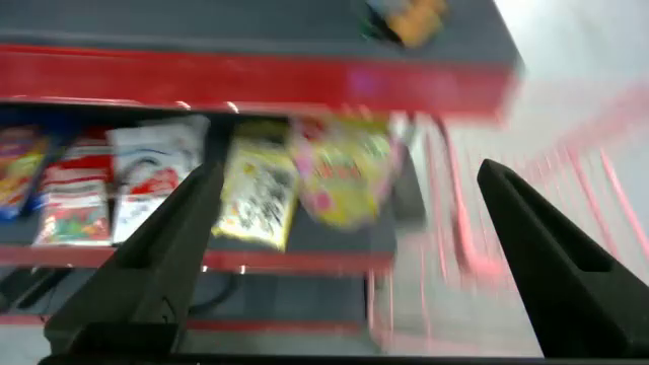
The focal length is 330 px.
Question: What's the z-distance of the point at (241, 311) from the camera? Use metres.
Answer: 0.934 m.

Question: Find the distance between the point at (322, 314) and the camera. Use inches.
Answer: 37.0 in.

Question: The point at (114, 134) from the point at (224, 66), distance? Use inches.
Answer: 20.8 in.

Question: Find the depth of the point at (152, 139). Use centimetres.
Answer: 64.8 cm.

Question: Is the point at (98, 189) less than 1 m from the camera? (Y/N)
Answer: Y.

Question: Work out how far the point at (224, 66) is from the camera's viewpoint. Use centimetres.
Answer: 23.5 cm.

